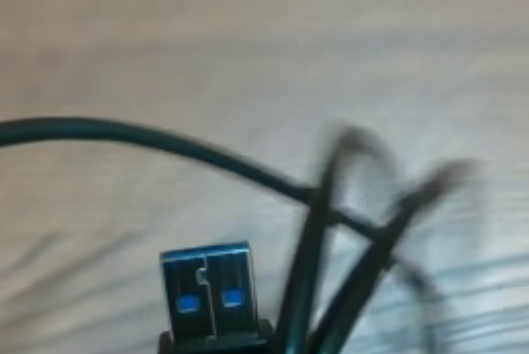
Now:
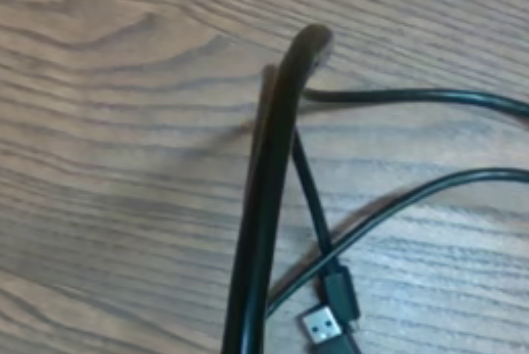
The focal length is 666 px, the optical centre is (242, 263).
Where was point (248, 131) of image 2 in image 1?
[27, 318]
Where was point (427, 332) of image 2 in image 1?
out of view
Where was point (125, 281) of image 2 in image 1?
out of view
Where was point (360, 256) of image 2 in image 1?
out of view
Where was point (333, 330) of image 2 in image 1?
out of view
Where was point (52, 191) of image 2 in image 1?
out of view
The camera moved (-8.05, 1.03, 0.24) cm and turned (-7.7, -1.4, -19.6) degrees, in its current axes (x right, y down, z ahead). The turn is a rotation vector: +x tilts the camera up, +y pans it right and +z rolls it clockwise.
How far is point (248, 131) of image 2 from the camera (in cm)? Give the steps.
Match in image 1: (27, 318)
Lens distortion: small
Without the rotation = (27, 318) rotated by (7.7, 1.4, 19.6) degrees = (53, 158)
Shift in x = 53 - 248 = -195 px
Pixels from centre = 53 - 242 = -189 px
Depth = (focal length * move right - pixels from centre * move ahead) / shift = (666 * (-8.05) - (-189) * 0.24) / (-195) = (-5361.3 - (-45.36)) / (-195) = -5315.94 / (-195) = 27.3 cm
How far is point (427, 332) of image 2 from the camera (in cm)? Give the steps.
Match in image 1: out of view, so can't triangulate
Depth ≈ 26.6 cm
